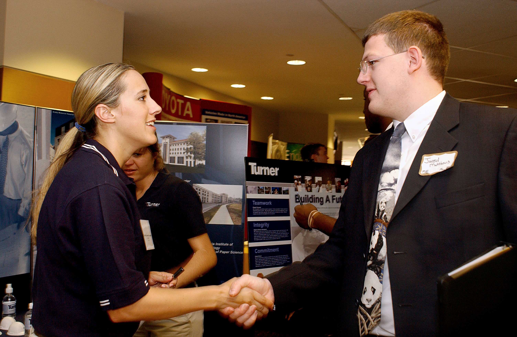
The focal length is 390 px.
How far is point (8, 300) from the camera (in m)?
2.416
